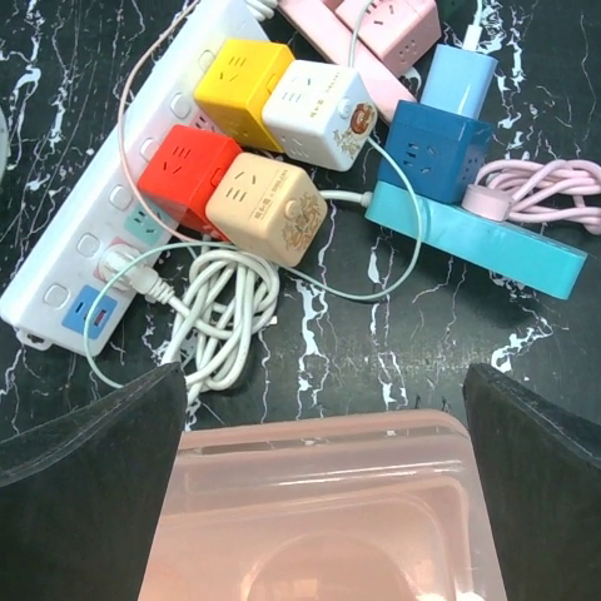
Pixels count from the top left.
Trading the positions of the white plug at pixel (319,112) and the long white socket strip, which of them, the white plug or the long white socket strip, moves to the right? the long white socket strip
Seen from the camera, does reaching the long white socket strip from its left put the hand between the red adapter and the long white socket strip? no
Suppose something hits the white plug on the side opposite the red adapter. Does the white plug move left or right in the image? left
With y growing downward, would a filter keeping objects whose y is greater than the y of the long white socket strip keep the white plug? no
